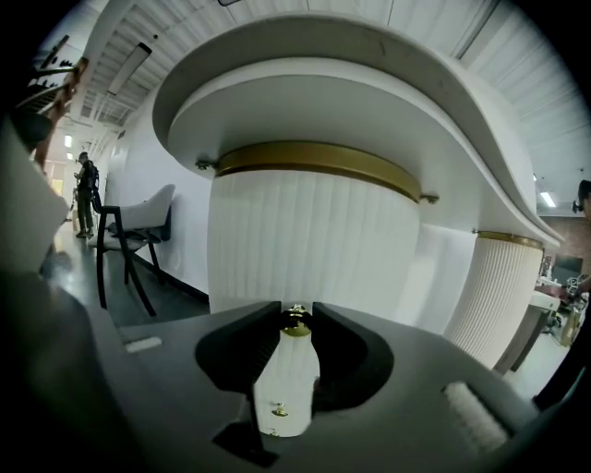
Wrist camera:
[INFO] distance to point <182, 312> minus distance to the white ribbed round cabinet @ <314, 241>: 53.1 cm
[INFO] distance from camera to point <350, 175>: 9.5 cm
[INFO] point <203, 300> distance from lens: 76.1 cm
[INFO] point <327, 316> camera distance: 8.1 cm
